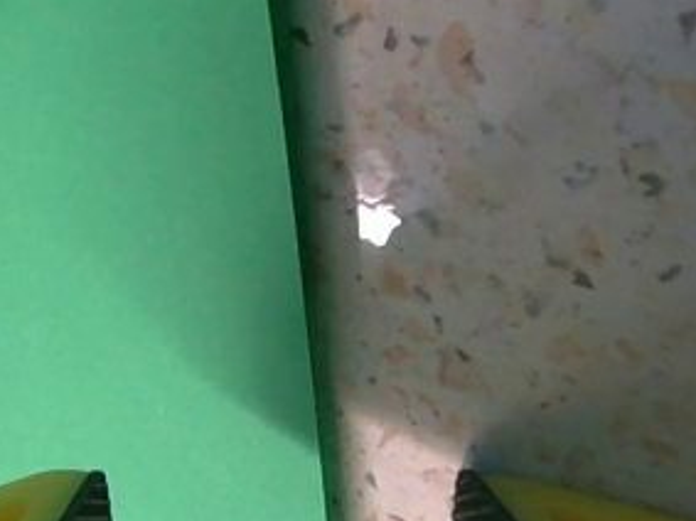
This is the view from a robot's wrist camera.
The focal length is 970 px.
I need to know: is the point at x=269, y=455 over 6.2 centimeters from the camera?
yes
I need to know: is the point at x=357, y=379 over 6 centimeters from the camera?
yes
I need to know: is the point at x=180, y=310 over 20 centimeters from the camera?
no
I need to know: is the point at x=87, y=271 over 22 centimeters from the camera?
no
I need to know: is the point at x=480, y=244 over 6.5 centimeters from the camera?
yes
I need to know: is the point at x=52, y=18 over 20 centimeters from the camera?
no
